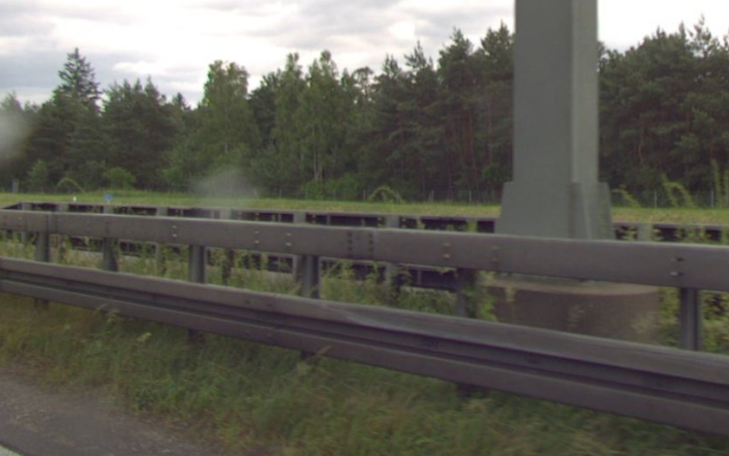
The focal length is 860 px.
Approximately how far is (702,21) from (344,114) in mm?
37103

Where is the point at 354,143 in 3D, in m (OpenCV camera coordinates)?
(-0.74, -7.43, 78.11)

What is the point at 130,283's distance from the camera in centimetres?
1160

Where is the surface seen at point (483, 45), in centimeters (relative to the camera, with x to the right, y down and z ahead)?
(921, -1363, 6500)

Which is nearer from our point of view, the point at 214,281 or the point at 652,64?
the point at 214,281

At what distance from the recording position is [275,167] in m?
78.9

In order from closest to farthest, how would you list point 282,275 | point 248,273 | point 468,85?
point 282,275 < point 248,273 < point 468,85

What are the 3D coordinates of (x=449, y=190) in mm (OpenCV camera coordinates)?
(6721, -2840, 66999)

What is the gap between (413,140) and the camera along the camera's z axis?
71.6m

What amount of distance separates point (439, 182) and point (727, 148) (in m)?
25.8

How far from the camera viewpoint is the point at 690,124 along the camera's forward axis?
160 ft

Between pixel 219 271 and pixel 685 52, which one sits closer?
pixel 219 271

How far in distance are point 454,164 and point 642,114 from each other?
60.0 feet

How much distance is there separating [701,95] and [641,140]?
181 inches

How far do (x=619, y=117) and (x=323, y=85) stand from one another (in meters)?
33.2

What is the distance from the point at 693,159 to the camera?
1895 inches

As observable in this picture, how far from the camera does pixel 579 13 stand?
5205 millimetres

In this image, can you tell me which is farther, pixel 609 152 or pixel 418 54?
pixel 418 54

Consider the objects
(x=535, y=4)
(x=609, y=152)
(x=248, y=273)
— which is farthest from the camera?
(x=609, y=152)

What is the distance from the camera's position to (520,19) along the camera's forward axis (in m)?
5.41

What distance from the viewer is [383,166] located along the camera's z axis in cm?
7147

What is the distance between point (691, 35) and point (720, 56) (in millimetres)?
2399

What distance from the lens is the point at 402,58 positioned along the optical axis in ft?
225
